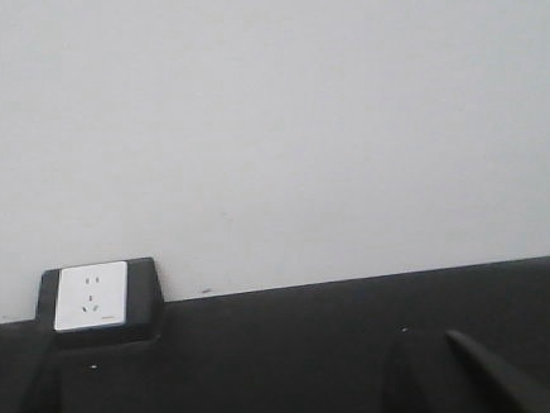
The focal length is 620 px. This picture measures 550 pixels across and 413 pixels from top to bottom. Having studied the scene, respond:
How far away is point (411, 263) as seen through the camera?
0.803 m

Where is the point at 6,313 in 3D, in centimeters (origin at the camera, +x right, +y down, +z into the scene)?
(-35.8, 14.4, 80.6)

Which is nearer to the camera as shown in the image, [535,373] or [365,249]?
[535,373]

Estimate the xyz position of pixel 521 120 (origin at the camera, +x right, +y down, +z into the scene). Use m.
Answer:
(0.281, -0.098, 0.744)

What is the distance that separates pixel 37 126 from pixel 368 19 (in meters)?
0.400

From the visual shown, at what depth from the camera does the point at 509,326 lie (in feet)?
2.198

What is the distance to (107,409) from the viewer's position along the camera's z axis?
1.985 feet

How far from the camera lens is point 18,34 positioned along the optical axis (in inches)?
26.96

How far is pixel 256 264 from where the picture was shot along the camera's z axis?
798 millimetres

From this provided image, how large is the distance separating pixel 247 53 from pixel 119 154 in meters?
0.194

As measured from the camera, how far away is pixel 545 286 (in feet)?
2.410

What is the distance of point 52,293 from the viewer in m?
0.756

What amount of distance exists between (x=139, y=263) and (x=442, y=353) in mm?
702

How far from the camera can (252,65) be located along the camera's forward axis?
0.709 m

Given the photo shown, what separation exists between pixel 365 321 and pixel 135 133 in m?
0.343

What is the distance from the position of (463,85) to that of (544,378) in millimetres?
326

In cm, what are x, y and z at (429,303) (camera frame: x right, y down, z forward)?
(17.5, 11.1, 72.7)

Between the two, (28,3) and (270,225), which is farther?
(270,225)

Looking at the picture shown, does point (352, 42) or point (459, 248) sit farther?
point (459, 248)

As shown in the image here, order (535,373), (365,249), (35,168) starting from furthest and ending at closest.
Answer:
(365,249), (35,168), (535,373)

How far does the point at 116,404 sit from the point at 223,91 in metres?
0.362

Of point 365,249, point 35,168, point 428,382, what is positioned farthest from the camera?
point 365,249

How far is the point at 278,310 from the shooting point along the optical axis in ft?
2.479
